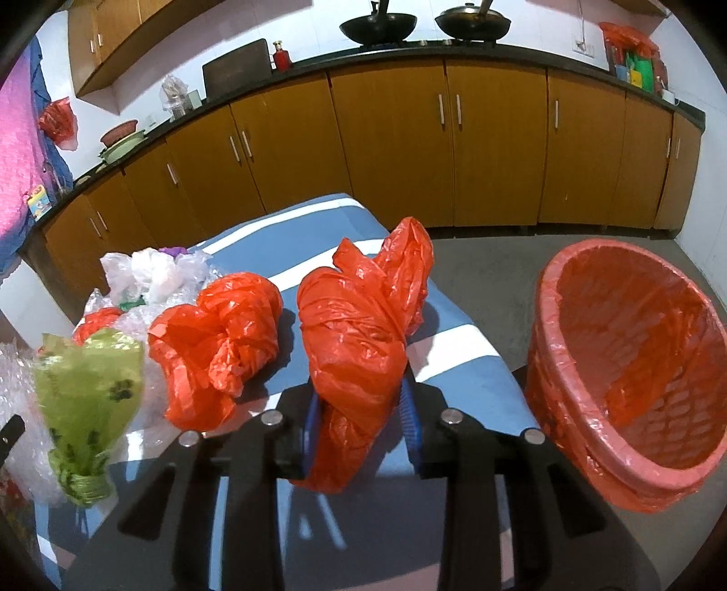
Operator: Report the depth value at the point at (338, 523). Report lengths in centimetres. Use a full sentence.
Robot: The photo places the point at (338, 523) at a depth of 10.6 cm.
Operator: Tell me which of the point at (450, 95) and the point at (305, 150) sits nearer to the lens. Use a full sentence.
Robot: Depth-wise, of the point at (450, 95) and the point at (305, 150), the nearer is the point at (450, 95).
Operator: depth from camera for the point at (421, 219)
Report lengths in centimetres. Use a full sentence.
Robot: In camera coordinates, the point at (421, 219) has a depth of 106.7 cm.
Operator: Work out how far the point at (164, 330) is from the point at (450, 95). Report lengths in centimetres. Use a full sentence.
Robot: The distance separating the point at (164, 330) and the point at (450, 95) is roughly 97.7 cm.
